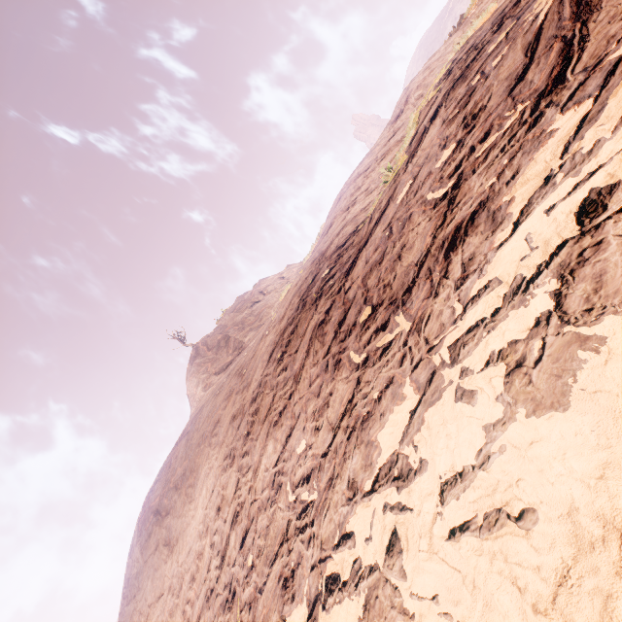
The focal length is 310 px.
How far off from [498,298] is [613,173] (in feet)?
3.52

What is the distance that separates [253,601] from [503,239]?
7.45 meters

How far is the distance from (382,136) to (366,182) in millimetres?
3342

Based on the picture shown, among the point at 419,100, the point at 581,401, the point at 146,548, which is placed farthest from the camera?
the point at 146,548

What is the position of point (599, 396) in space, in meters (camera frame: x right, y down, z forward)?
(1.39, 0.41, 1.50)

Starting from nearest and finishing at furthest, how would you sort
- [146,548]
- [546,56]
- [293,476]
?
[546,56]
[293,476]
[146,548]

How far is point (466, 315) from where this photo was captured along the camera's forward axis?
3002mm

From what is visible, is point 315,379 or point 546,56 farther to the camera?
point 315,379

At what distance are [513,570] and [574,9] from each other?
5344 mm

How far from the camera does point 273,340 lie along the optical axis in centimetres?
1143

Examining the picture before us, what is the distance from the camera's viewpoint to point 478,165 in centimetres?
416

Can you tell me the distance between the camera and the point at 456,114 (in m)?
5.59

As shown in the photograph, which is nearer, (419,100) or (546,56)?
(546,56)

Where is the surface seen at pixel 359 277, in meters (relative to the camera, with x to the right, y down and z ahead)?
(1.03, -0.72, 6.67)

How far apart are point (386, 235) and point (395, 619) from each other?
5.48 m

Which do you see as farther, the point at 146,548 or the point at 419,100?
the point at 146,548

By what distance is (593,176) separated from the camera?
84.9 inches

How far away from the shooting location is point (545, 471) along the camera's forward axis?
1.55m

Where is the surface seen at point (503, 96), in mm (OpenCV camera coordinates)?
(2658, -2953, 4285)

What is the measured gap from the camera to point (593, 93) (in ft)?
8.70

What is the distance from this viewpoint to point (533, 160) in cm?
307

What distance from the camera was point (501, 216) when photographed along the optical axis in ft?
10.4

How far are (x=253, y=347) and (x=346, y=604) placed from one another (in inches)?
515
